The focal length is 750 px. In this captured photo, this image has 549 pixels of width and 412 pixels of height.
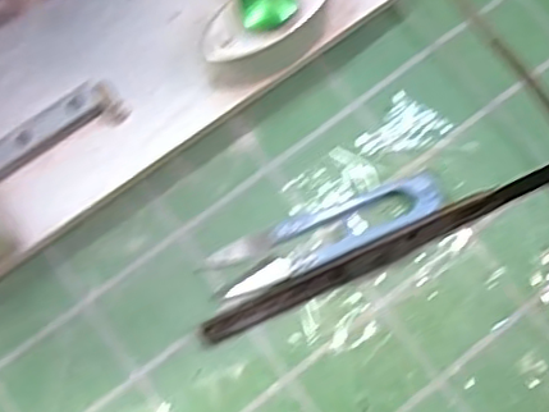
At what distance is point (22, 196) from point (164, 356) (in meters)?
0.086

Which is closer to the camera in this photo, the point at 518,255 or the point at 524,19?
the point at 518,255

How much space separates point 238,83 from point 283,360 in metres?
0.117

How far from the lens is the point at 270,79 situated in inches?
12.67

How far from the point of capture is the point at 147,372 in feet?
1.007

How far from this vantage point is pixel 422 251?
12.38 inches

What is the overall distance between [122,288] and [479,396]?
15.4 centimetres

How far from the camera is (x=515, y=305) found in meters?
0.305

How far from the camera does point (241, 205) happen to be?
1.070ft

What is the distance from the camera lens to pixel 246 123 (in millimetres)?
339

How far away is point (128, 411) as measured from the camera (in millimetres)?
301

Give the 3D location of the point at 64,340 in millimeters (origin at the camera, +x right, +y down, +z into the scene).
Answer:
(-86, 56, 313)

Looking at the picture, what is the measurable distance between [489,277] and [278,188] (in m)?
0.097

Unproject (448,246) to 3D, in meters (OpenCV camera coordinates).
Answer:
(0.074, 0.017, 0.313)

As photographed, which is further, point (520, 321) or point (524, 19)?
point (524, 19)

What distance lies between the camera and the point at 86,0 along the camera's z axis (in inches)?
13.32

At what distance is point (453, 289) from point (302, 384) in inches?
2.90

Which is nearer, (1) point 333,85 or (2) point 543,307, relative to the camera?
(2) point 543,307

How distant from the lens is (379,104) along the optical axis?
33.5cm

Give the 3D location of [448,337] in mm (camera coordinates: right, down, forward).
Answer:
(72, 54, 303)
